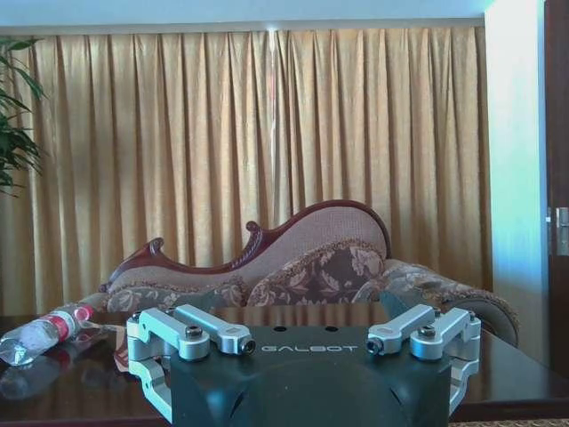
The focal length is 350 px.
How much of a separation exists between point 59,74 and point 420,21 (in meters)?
2.672

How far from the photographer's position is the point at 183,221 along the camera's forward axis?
2.583 m

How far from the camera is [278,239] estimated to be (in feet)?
6.791

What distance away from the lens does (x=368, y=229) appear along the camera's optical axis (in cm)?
202.7

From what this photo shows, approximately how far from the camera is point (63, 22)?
2.220 metres

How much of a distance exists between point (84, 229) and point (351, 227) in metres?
1.953

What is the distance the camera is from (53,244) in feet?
8.379

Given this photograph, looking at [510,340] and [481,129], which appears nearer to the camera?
[510,340]

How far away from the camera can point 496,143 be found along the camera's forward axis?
85.61 inches

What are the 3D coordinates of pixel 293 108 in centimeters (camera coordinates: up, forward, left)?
(80.5, 261.1, -9.6)

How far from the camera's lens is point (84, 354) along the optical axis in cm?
62.2

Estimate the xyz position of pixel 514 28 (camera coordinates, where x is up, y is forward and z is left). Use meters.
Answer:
(1.065, 1.974, -1.332)

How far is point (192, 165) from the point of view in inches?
101.35

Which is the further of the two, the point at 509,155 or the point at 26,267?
the point at 26,267

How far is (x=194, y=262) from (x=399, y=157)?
174.6 cm

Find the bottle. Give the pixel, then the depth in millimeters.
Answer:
(44, 332), 622 millimeters

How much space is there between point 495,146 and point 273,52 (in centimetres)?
165.7

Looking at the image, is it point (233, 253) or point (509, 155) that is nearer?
point (509, 155)
